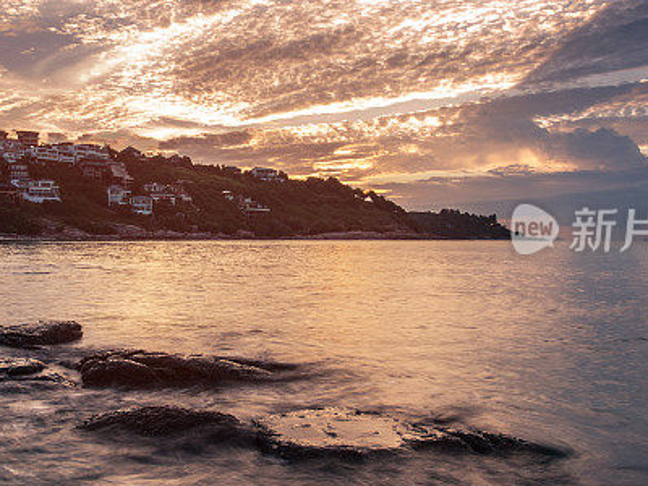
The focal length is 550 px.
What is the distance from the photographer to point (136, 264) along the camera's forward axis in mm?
51658

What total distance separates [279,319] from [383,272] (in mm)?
34803

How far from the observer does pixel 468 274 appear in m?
58.7

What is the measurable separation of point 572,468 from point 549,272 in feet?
190

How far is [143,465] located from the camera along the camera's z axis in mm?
7337

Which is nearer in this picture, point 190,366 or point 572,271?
point 190,366

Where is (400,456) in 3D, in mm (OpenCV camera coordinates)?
(1041, 3127, 8542)

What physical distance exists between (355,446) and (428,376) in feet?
20.4

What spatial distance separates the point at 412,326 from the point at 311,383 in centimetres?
1075

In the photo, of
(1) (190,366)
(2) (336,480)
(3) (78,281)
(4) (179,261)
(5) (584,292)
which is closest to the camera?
(2) (336,480)

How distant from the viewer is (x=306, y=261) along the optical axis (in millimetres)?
72114

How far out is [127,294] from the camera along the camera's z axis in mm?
28243

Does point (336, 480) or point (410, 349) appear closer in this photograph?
point (336, 480)

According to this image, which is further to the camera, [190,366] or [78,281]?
[78,281]

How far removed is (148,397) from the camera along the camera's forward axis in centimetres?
1049

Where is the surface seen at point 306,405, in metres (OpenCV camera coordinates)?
(-0.41, 3.15, 10.89)

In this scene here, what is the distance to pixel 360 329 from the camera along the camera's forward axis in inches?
839

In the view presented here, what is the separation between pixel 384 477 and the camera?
7760mm

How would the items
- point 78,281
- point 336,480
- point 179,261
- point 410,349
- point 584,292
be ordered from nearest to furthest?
point 336,480, point 410,349, point 78,281, point 584,292, point 179,261

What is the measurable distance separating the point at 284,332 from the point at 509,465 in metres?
11.4

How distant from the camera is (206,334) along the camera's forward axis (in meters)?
18.0

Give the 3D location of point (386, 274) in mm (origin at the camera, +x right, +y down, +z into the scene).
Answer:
(5365, 3003, 54095)

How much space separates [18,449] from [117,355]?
4730mm
